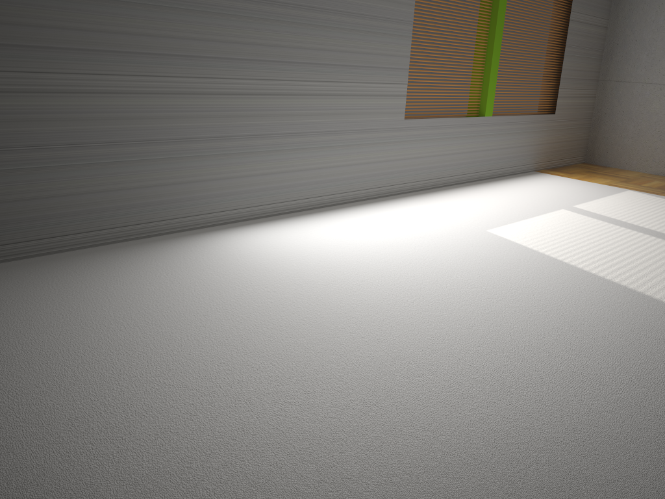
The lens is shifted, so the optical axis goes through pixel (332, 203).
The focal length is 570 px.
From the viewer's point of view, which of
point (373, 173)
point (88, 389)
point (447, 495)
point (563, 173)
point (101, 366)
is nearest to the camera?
point (447, 495)

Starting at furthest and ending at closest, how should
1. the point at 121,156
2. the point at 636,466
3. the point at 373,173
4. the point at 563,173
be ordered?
the point at 563,173, the point at 373,173, the point at 121,156, the point at 636,466

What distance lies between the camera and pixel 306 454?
65.5 inches

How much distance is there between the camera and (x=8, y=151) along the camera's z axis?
9.38ft

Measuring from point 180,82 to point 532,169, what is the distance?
4639mm

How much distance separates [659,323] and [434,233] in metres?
1.54

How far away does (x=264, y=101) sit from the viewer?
3.87m

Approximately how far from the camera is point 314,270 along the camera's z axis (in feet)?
10.2

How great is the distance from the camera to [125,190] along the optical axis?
332 centimetres

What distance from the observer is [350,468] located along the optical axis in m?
1.62

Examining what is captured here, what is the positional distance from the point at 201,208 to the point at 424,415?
7.38 ft

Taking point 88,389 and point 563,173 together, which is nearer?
point 88,389

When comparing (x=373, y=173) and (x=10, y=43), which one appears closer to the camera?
(x=10, y=43)

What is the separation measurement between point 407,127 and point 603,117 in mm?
3828

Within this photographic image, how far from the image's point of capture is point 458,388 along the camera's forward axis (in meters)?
2.06

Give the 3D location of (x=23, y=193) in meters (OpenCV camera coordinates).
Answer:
(-1.59, -0.05, 2.95)

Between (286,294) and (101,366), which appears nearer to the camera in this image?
(101,366)

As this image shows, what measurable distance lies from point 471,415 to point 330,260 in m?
1.51

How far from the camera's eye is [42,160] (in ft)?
9.77

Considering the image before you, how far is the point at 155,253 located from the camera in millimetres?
3236

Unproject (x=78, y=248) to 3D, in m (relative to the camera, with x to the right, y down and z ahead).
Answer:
(-1.42, 0.25, 3.21)

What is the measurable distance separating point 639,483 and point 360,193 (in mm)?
3283

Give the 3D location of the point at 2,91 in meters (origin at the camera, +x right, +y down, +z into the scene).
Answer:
(-1.60, -0.54, 2.78)
